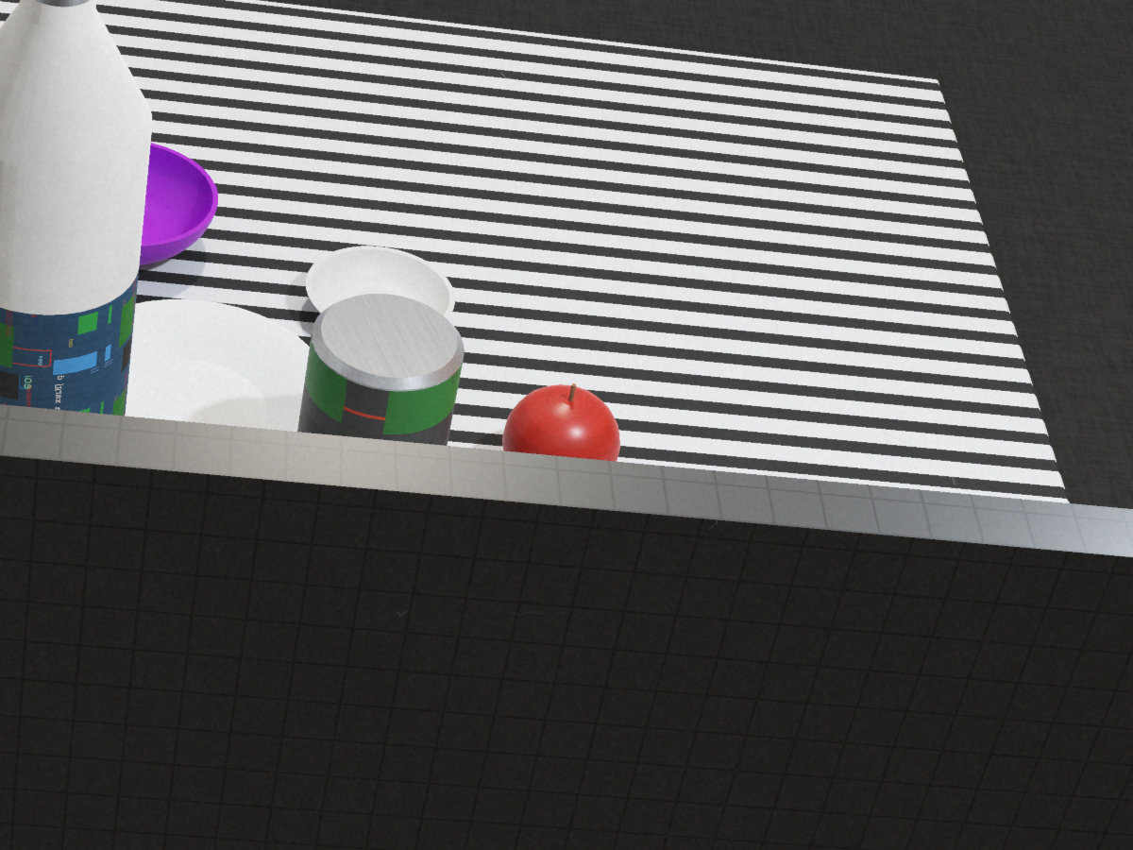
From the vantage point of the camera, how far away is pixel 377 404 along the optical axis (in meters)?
1.310

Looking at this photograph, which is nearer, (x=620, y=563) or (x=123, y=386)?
(x=620, y=563)

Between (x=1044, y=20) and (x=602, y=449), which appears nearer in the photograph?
(x=602, y=449)

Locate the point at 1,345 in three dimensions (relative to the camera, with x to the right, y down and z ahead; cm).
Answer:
(-25.2, -3.6, 123.4)

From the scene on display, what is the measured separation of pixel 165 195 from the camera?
155.9 cm

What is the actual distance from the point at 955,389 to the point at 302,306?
37.0 centimetres

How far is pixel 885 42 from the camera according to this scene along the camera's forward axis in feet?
11.536

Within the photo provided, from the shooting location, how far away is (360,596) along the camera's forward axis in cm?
72.5

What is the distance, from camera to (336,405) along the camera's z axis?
4.324 feet

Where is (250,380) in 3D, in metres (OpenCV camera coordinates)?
(-0.166, -0.024, 1.454)

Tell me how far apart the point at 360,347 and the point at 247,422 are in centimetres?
13.2

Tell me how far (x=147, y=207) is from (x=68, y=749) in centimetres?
83.8

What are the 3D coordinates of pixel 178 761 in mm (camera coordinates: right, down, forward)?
(-106, 92, 759)

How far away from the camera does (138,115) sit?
1.201m

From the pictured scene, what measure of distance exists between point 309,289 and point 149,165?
135 millimetres

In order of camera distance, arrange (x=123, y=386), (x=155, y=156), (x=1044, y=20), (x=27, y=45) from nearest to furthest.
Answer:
1. (x=27, y=45)
2. (x=123, y=386)
3. (x=155, y=156)
4. (x=1044, y=20)

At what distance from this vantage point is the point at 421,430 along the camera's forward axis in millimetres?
1328

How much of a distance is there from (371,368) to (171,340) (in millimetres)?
193

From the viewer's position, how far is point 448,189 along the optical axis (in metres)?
1.632

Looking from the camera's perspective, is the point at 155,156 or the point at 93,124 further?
the point at 155,156

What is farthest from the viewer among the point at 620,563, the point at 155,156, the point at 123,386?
the point at 155,156

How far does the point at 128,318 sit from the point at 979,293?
586mm

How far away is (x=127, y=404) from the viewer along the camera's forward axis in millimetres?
1422
